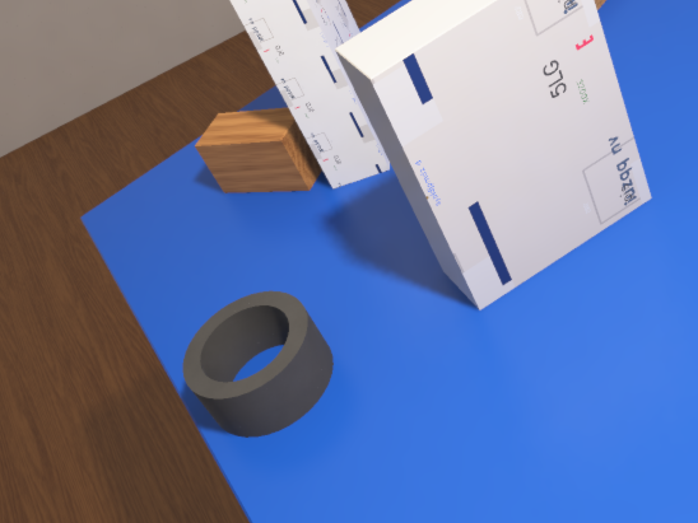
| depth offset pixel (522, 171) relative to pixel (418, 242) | -13.7 centimeters |
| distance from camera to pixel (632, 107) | 84.8 centimeters |
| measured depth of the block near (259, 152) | 94.1 centimeters |
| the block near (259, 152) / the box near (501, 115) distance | 33.2 centimeters |
